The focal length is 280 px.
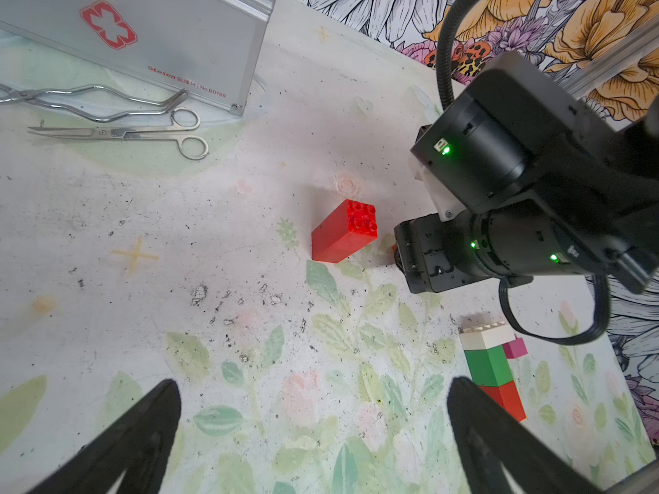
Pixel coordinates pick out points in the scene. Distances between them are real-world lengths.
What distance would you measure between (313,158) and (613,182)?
279 millimetres

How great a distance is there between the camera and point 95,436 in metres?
0.183

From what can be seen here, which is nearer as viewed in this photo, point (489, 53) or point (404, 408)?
point (404, 408)

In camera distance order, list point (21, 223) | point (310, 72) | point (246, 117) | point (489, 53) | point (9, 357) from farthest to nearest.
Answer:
point (489, 53)
point (310, 72)
point (246, 117)
point (21, 223)
point (9, 357)

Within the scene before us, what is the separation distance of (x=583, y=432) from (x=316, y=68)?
2.095 ft

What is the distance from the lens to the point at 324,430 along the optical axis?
255 mm

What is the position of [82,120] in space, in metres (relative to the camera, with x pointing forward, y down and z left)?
(0.237, -0.106, 0.221)

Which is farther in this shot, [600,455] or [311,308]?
[600,455]

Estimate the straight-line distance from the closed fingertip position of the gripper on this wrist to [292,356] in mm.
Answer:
175

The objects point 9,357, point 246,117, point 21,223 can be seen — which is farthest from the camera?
point 246,117

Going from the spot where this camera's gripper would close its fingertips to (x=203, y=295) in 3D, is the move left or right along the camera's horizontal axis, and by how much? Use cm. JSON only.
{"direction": "left", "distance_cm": 10.7}

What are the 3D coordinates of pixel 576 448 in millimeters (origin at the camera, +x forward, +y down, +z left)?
(408, 261, -342)

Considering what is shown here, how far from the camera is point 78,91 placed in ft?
0.789

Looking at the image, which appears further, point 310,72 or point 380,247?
point 310,72

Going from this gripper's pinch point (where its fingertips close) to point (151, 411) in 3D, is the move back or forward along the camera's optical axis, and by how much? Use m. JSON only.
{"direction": "back", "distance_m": 0.018}

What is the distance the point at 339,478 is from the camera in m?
0.248

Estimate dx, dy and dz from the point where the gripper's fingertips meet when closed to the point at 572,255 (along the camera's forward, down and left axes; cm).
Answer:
(6.0, -4.4, -13.6)

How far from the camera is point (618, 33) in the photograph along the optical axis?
1.955 ft

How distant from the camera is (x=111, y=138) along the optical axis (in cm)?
24.3

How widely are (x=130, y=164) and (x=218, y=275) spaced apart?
0.411 ft

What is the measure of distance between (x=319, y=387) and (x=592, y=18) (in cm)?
82.1

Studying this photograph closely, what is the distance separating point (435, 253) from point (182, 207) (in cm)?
23.8

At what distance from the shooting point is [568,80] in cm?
67.0

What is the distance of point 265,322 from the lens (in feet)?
0.852

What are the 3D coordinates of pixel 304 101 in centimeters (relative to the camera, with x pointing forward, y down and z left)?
(38.0, -18.9, 3.5)

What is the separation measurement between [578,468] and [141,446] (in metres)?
0.552

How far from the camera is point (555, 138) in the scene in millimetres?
140
